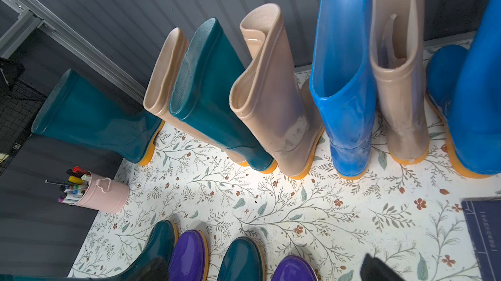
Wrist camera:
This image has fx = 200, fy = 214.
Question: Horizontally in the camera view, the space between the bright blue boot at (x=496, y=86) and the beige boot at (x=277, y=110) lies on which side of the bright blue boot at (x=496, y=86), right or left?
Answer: left

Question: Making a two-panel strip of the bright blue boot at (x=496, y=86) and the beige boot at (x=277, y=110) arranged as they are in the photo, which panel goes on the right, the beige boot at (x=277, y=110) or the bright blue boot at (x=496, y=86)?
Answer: the bright blue boot

